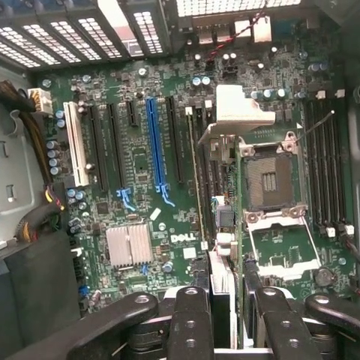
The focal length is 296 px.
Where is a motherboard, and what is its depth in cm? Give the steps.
Position in the image: (140, 172)
Endpoints: (59, 180), (347, 156)
Apparent span = √((347 − 59)² + (180 − 156)²) = 289 px
True span ≈ 31.2 cm
Distance = focal length × true span / apparent span = 296 × 31.2 / 289 = 32.0 cm
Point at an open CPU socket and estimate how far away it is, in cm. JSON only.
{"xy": [269, 180], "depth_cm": 31.9}
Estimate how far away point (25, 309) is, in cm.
21.8
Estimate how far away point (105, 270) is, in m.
0.323
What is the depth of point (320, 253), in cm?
33.0
